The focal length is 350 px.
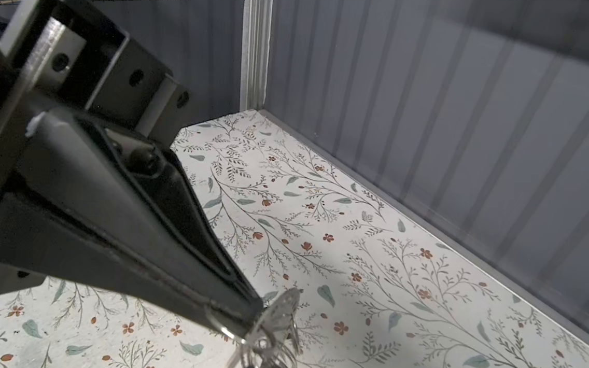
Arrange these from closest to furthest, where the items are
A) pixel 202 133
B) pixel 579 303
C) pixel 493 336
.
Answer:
pixel 493 336 → pixel 579 303 → pixel 202 133

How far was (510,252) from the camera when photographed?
21.44 inches

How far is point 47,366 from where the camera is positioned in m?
0.337

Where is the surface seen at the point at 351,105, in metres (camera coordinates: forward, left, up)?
(0.685, -0.104, 0.142)

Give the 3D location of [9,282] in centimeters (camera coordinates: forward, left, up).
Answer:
(12.0, 10.6, -3.4)

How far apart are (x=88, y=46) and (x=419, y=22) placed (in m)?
0.530

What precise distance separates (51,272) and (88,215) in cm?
2.1

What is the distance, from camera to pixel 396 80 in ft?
1.962

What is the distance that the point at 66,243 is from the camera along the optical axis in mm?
95

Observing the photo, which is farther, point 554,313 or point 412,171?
point 412,171

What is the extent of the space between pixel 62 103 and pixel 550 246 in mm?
586

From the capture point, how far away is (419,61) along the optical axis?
1.832 ft

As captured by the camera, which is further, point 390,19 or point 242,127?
point 242,127

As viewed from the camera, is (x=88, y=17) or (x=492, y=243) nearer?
(x=88, y=17)

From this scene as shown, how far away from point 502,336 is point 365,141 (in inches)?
14.33

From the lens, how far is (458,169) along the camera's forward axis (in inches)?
22.29

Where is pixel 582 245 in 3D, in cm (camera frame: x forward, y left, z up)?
(47.6, -36.0, -7.4)

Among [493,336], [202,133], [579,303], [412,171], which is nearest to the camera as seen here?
[493,336]

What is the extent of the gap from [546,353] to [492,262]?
14.9cm

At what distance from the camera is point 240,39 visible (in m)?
0.795

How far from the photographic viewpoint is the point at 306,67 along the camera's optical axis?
29.23 inches

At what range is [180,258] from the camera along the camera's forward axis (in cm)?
10.0

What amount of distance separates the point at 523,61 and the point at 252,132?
478 millimetres
